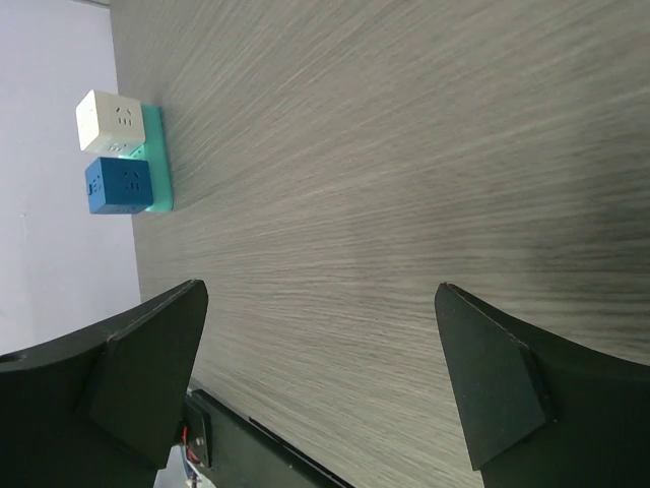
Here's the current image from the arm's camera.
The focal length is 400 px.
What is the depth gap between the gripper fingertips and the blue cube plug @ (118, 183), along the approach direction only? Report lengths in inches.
It's 11.1 inches.
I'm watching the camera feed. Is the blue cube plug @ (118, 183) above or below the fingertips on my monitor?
In the photo, the blue cube plug @ (118, 183) is above the fingertips.
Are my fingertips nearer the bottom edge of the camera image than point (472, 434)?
No.
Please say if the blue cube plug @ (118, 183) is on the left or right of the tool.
I'd say left.
